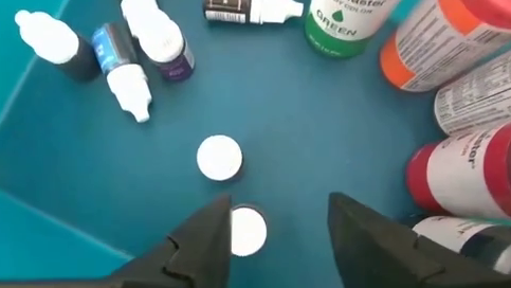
the on-screen vertical direction for getting the white cap @ (219,153) to the small bottle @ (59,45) is up
direction to move the white cap @ (219,153) to reach the small bottle, left or right: left
